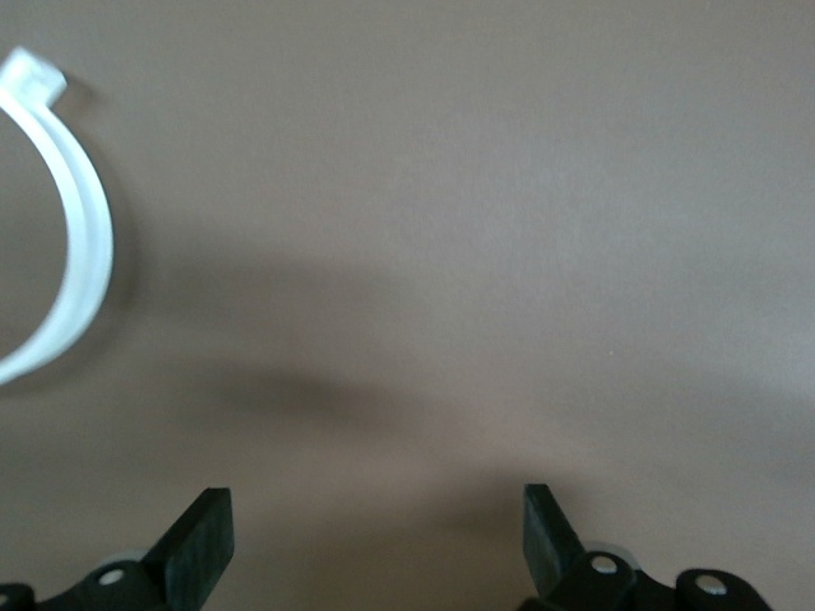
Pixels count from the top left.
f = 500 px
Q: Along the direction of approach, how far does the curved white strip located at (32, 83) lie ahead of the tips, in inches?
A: approximately 2.8 in
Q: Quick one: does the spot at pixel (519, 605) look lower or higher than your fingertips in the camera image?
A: lower
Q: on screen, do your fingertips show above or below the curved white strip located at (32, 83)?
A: below
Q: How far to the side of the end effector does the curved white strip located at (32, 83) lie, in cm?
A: left 16.1 cm
